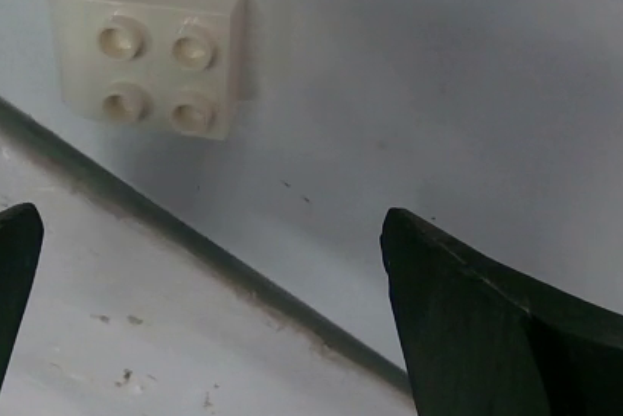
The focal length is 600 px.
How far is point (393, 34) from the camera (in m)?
0.137
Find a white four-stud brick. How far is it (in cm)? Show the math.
Location: (154, 70)
Edge pixels: (55, 41), (245, 61)
Span in pixels = √((245 - 55)² + (61 - 41)²) = 191 px
Real span ≈ 4.6 cm
Depth = focal length × real span / span in pixels = 600 × 4.6 / 191 = 14.5 cm
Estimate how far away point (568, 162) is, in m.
0.147
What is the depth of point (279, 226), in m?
0.177
